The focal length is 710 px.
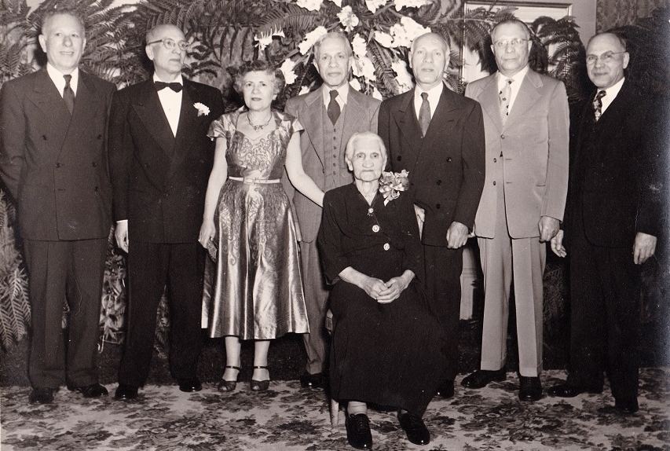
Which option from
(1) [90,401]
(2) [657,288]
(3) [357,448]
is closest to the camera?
(3) [357,448]

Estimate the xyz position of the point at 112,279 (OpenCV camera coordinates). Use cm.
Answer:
(-155, 37, 491)

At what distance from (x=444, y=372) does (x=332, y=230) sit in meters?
1.11

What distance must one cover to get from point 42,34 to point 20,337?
1974mm

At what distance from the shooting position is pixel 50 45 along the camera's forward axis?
12.3 ft

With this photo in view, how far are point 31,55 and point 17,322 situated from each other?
178 cm

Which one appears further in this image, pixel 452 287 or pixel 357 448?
pixel 452 287

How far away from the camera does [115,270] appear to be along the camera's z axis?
4.89 meters

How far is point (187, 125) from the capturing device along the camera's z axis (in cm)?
396

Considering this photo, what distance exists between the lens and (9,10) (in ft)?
14.9

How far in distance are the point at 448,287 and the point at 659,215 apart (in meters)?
1.17

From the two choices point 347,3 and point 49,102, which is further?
point 347,3

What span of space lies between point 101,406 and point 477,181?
7.87ft

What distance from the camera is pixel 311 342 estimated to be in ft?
13.7

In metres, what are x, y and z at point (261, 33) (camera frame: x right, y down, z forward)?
(-0.45, -1.18, 4.32)

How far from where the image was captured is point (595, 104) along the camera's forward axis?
3.89 metres

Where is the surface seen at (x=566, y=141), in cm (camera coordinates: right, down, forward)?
(129, -46, 392)

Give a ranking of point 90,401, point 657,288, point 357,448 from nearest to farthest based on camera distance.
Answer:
1. point 357,448
2. point 90,401
3. point 657,288

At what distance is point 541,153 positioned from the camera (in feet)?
13.0

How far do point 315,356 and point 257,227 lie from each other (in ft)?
2.86

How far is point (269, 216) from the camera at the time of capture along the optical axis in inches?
156

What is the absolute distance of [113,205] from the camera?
4059 millimetres
